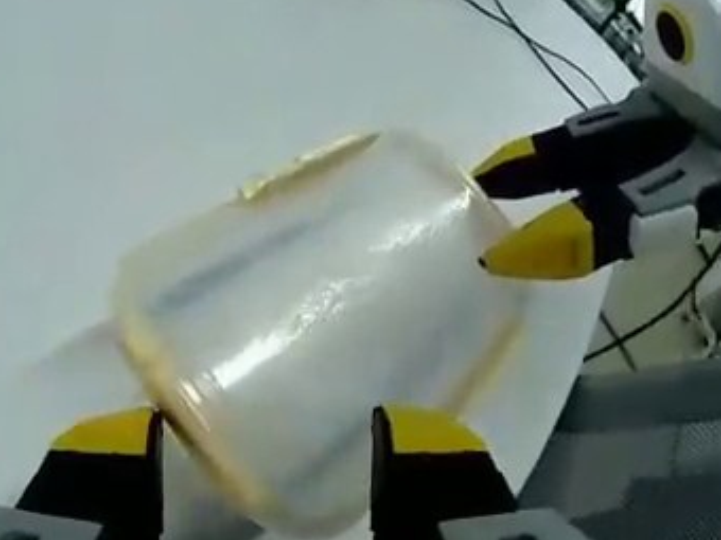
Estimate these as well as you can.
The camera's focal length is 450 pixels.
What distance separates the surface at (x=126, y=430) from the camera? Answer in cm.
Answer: Along the camera's viewing axis, the surface at (x=126, y=430) is 8.7 centimetres out.
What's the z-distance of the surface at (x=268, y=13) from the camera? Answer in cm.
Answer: The range from the camera to the surface at (x=268, y=13) is 33.7 centimetres.
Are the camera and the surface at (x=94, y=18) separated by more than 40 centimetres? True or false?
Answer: False
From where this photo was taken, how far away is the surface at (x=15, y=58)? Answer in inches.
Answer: The surface at (x=15, y=58) sits 7.5 inches from the camera.
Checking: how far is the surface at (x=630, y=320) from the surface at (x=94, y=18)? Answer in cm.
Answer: The surface at (x=630, y=320) and the surface at (x=94, y=18) sit about 254.3 centimetres from each other.
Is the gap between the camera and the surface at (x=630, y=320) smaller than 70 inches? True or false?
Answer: False
